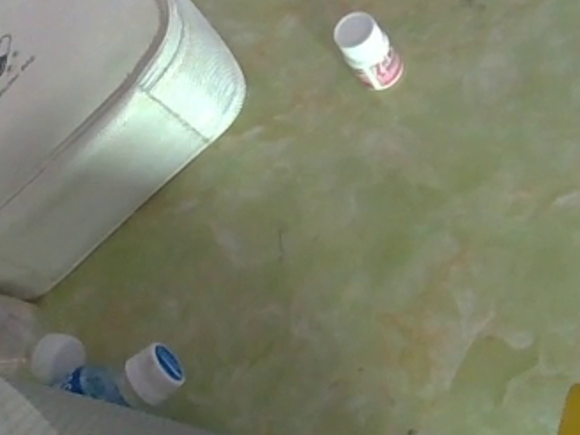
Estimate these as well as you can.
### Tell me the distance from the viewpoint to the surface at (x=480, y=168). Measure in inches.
15.6 inches

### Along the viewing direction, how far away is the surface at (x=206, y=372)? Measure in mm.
430 millimeters

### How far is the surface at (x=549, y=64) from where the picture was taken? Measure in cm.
39.9 centimeters

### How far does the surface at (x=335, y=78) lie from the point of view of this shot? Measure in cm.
45.9 centimeters

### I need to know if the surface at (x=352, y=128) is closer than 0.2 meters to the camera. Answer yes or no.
No

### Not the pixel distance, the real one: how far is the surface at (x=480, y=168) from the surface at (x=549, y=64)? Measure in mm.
72 millimeters

